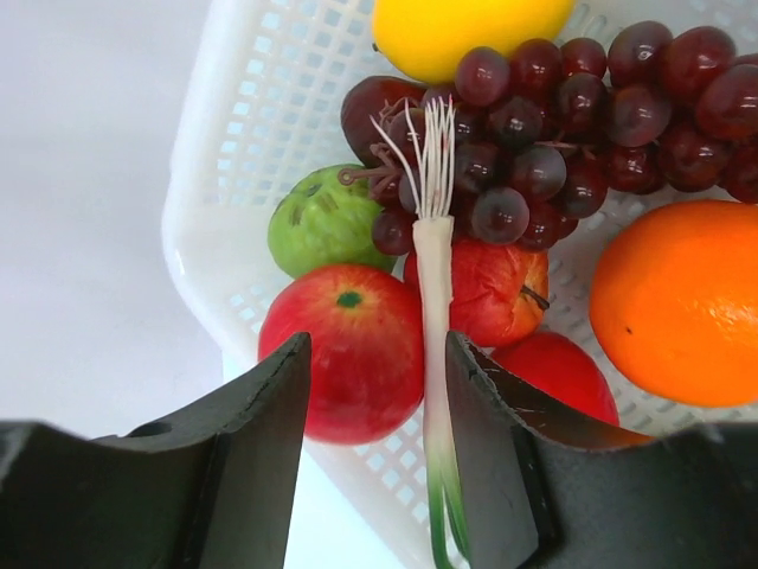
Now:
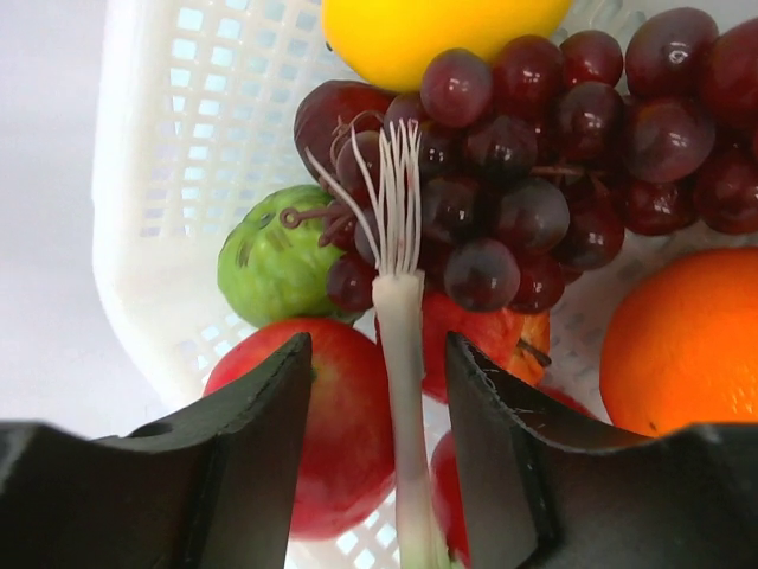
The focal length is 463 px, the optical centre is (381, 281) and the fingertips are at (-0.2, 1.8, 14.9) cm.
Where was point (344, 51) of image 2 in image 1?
[389, 50]
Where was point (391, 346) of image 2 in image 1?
[426, 275]
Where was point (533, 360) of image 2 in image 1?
[534, 304]
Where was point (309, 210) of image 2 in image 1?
[360, 172]
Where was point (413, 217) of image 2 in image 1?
[448, 172]
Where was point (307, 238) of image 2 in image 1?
[350, 202]
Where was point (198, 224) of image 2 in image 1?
[251, 195]
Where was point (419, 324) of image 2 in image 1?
[449, 258]
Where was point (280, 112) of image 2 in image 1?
[327, 101]
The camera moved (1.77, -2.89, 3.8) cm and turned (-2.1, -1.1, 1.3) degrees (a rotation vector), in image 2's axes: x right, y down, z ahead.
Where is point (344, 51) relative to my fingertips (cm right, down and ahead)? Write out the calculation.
In image 1: (389, 50)
Lens distortion: small
With the camera's turn undone = (389, 50) rotated by (2.1, 1.1, -1.3) degrees = (393, 28)
Disparity in x = 393 − 344 = 49 px
Pixels from centre = 393 − 381 = 12 px
Depth = (focal length × move right − pixels from centre × move ahead) ÷ disparity = (463 × 1.77 − 12 × 3.8) ÷ 49 = (819.51 − 45.6) ÷ 49 = 773.91 ÷ 49 = 15.8 cm
Right of the camera = (x − centre x) × depth ÷ focal length = (344 − 381) × 15.8 ÷ 463 = -1.3 cm
Down from the camera = (y − centre y) × depth ÷ focal length = (51 − 281) × 15.8 ÷ 463 = -7.8 cm
Offset = (right, down, depth) − fingertips = (-1.3, -7.8, 15.8) − (-0.2, 1.8, 14.9) = (-1.1, -9.6, 0.9) cm
If I closed now, would that point be between the fingertips? no
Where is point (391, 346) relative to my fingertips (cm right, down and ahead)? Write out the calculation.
In image 1: (426, 275)
Lens distortion: small
With the camera's turn undone = (426, 275) rotated by (2.1, 1.1, -1.3) degrees = (435, 257)
Disparity in y = 257 − 346 = -89 px
Pixels from centre = 257 − 281 = -24 px
Depth = (focal length × move down − pixels from centre × move ahead) ÷ disparity = (463 × (-2.89) − (-24) × 3.8) ÷ (-89) = (-1338.07 − (-91.2)) ÷ (-89) = -1246.87 ÷ (-89) = 14.0 cm
Right of the camera = (x − centre x) × depth ÷ focal length = (391 − 381) × 14.0 ÷ 463 = 0.3 cm
Down from the camera = (y − centre y) × depth ÷ focal length = (346 − 281) × 14.0 ÷ 463 = 2.0 cm
Offset = (right, down, depth) − fingertips = (0.3, 2.0, 14.0) − (-0.2, 1.8, 14.9) = (0.5, 0.2, -0.9) cm
If I closed now, would that point be between the fingertips? yes
